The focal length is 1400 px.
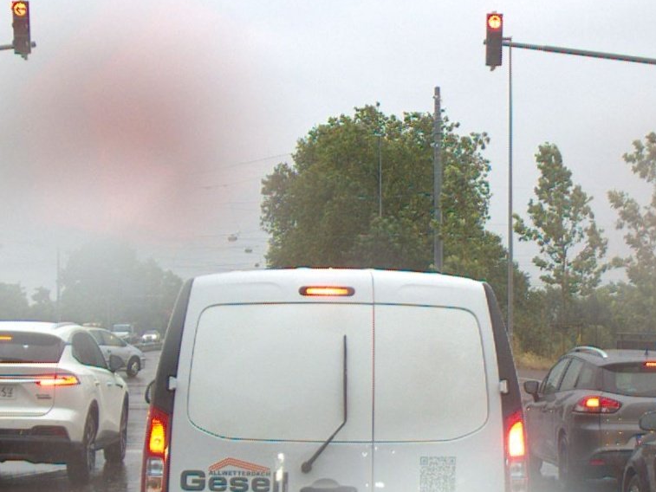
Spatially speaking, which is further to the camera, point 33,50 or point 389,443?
point 33,50

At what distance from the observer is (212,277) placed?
5879mm

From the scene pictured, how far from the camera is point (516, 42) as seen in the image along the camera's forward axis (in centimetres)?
2334

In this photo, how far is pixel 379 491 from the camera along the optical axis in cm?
570

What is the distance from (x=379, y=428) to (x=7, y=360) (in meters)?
9.19

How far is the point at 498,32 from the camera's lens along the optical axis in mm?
23023

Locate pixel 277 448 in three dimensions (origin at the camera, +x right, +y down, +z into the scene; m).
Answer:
(-0.21, 0.79, 5.73)

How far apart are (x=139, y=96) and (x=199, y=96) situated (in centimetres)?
27

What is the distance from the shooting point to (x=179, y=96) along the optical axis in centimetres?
572

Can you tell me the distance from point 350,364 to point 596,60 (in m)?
18.7

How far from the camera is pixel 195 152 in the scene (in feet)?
18.9

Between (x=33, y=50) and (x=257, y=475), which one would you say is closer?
(x=257, y=475)

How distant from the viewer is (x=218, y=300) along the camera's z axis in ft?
19.2

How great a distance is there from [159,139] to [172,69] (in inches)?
10.9

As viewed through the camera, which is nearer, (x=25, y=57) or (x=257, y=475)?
(x=257, y=475)

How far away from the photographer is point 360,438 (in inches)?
225

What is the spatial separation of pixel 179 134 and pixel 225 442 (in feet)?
4.01

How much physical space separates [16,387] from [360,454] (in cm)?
910

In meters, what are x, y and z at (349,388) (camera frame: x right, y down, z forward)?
(0.09, 0.56, 5.75)

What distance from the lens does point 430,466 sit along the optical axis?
5.73 metres

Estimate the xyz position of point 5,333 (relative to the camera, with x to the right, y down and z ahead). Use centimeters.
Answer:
(-334, 86, 1458)
